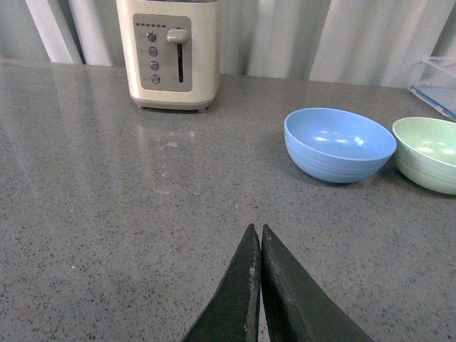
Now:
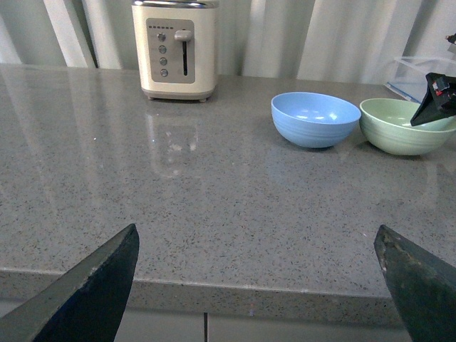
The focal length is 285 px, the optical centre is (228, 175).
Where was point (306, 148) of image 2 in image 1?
[325, 182]
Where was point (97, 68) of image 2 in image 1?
[84, 64]
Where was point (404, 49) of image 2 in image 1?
[433, 49]
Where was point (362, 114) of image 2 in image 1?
[397, 143]
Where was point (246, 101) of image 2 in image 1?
[251, 111]
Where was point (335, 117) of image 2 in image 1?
[361, 142]
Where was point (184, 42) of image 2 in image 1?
[178, 44]
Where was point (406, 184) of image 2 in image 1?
[454, 239]
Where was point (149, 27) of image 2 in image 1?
[136, 24]
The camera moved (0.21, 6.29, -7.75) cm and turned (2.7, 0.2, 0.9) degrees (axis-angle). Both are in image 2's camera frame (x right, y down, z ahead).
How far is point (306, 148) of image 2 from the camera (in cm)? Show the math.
Match in image 1: (325, 182)
Lens distortion: small
Without the rotation = (325, 182) rotated by (-2.7, -0.2, -0.9) degrees = (324, 194)
Parallax in y = 194 − 148 = 46 px
Pixels from centre = 194 − 175 = 19 px
Depth = (focal length × move down − pixels from centre × move ahead) ÷ parallax = (285 × 6.29 − 19 × (-7.75)) ÷ 46 = (1792.65 − (-147.25)) ÷ 46 = 1939.9 ÷ 46 = 42.2 cm
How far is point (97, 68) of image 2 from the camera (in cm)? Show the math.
Match in image 1: (84, 64)
Lens distortion: small
Without the rotation = (84, 64) rotated by (-2.7, -0.2, -0.9) degrees = (84, 81)
Parallax in x = 84 − 97 = -13 px
Pixels from centre = 84 − 228 = -144 px
Depth = (focal length × move right − pixels from centre × move ahead) ÷ parallax = (285 × 0.21 − (-144) × (-7.75)) ÷ (-13) = (59.85 − 1116) ÷ (-13) = -1056.15 ÷ (-13) = 81.2 cm
